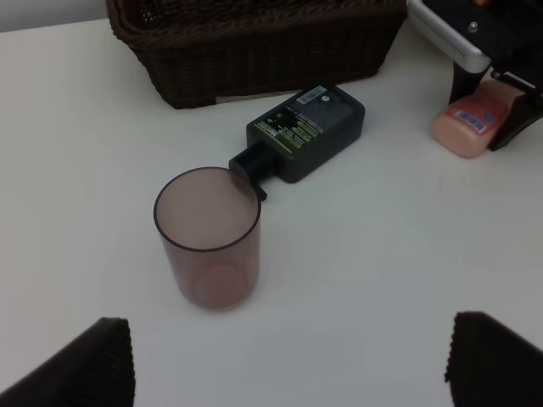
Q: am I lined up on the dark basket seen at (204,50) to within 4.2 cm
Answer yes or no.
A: No
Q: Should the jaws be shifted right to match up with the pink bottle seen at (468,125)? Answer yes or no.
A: Yes
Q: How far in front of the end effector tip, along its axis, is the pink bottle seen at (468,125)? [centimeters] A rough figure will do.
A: Approximately 36 cm
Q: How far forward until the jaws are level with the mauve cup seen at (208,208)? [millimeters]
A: Approximately 244 mm
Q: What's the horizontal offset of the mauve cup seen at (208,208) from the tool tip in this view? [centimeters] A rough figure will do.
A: Left by 5 cm
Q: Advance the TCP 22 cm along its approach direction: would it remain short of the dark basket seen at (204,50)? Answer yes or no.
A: Yes
